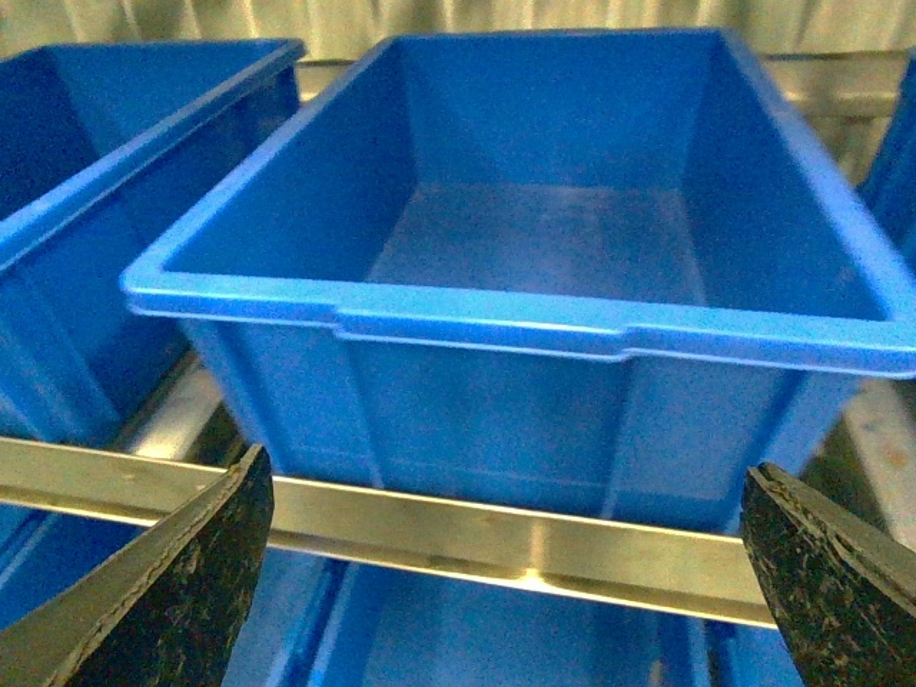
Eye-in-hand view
### Along the approach vector, what's the offset from the TCP to the empty box at (487,319) in cm? Round it.
12 centimetres

